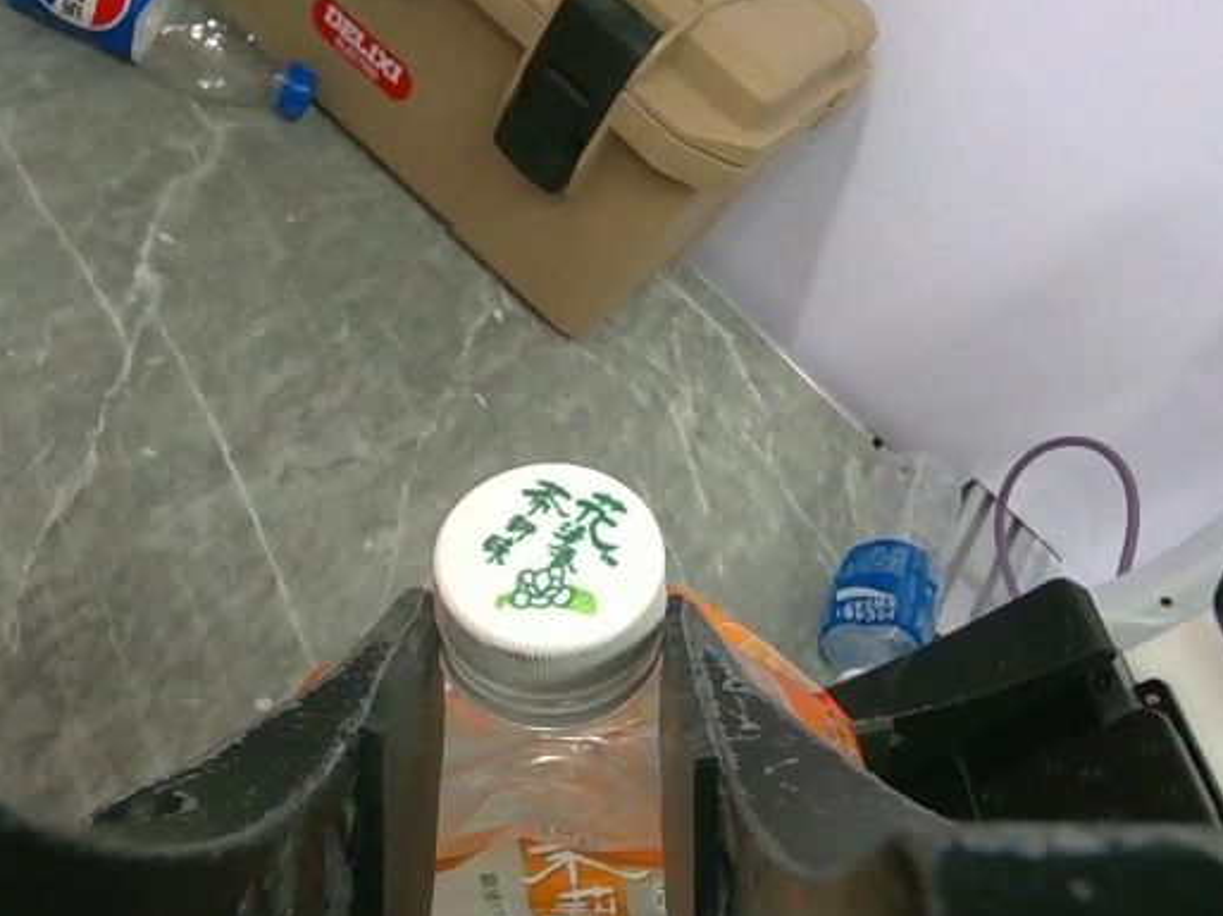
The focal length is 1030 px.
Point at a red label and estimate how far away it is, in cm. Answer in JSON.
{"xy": [344, 34], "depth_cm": 61.0}
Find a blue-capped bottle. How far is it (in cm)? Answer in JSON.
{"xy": [885, 597], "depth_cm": 59.4}
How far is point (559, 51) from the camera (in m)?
0.52
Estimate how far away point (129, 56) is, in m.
0.59
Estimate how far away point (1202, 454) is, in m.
0.71
